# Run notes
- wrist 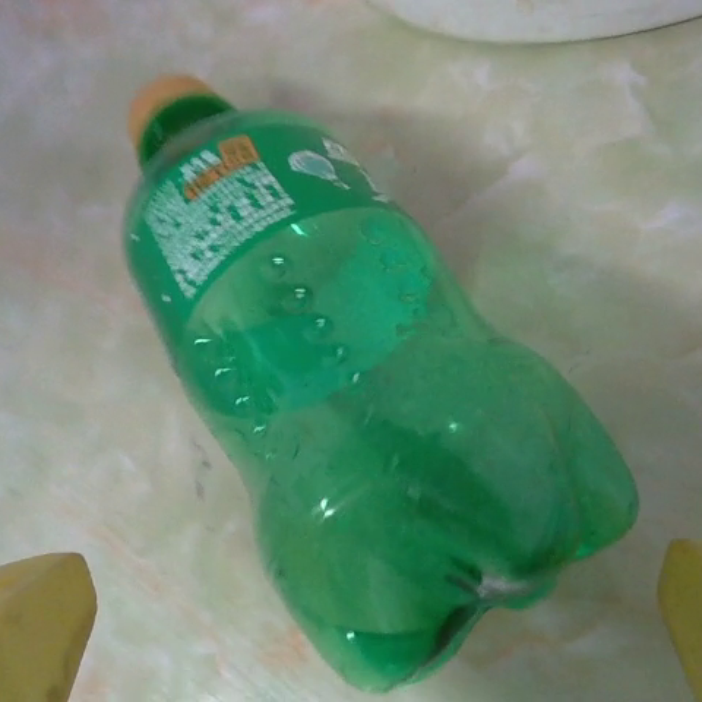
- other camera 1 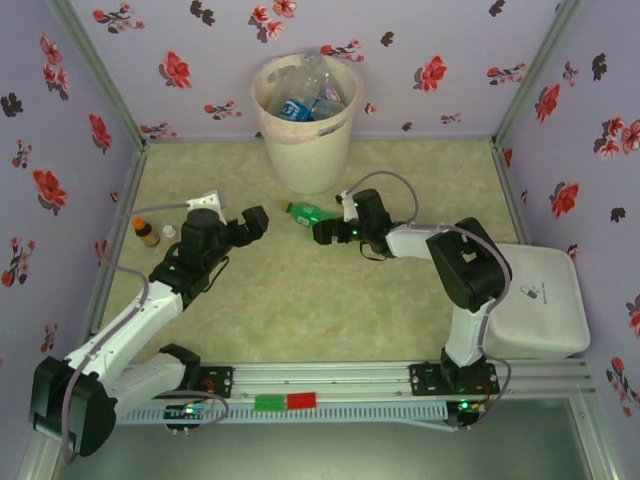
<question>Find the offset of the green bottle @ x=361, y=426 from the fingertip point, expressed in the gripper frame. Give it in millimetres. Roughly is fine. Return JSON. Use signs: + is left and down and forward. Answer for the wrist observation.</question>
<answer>{"left_mm": 2, "down_mm": -26, "forward_mm": 5}</answer>
